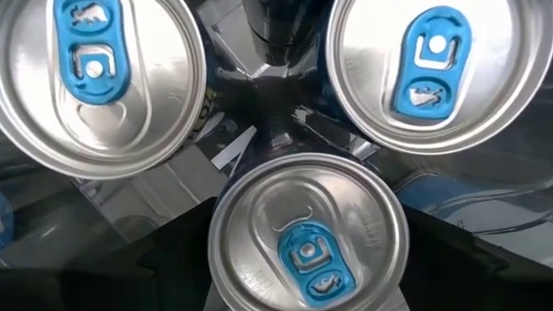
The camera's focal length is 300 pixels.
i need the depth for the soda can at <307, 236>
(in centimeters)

7.5 centimeters.

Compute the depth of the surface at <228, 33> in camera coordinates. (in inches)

7.8 inches.

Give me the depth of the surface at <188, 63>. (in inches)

2.8 inches.

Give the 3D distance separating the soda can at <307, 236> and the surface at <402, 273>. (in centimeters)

2.9 centimeters.

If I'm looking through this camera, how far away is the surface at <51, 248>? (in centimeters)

22.2 centimeters.

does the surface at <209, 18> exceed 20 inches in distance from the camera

No.

